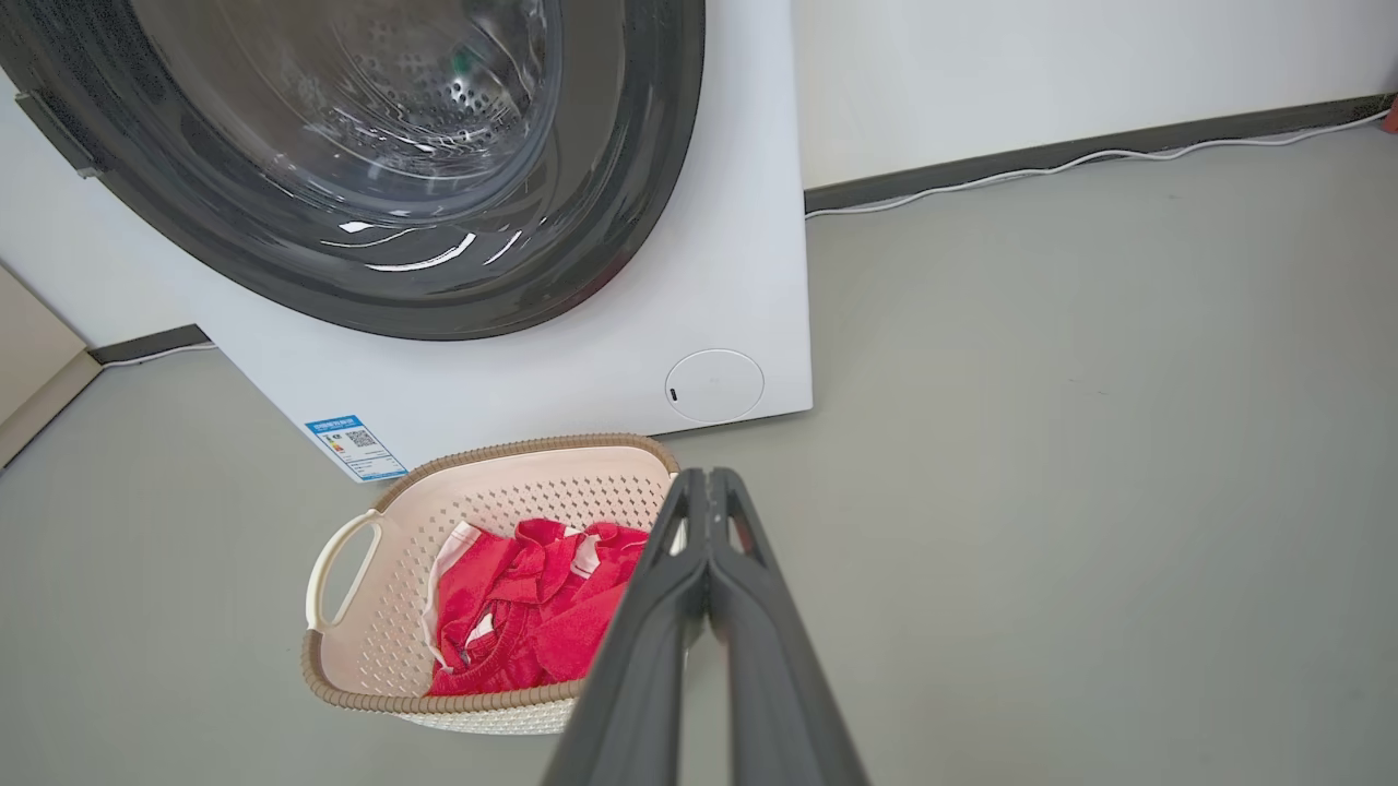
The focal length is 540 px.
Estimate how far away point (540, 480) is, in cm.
52.3
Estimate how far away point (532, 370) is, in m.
0.58
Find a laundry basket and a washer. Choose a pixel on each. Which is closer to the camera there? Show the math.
Laundry basket: pixel (580, 481), depth ≈ 52.3 cm
Washer: pixel (463, 189), depth ≈ 43.0 cm
Comparison: 43.0 < 52.3
Closer: washer
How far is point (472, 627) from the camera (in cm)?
50.2
